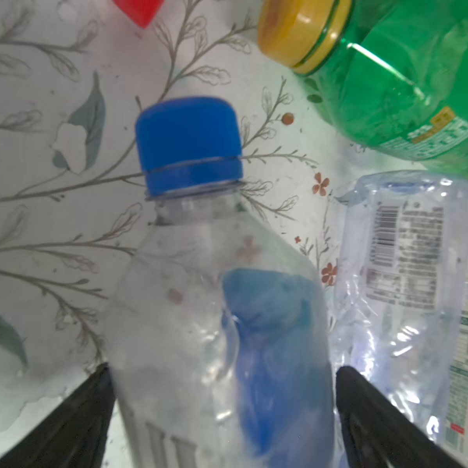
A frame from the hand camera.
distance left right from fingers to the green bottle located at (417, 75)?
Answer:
right 68 millimetres
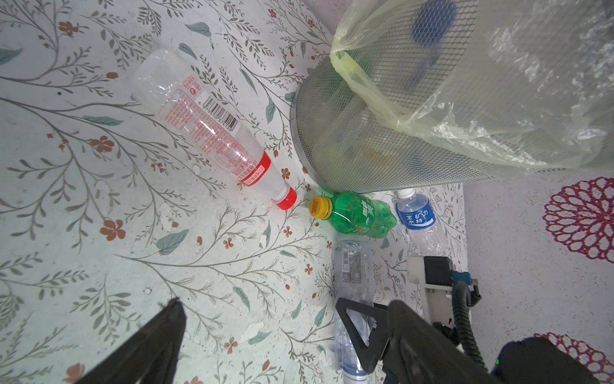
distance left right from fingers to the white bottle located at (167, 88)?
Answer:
left 106 millimetres
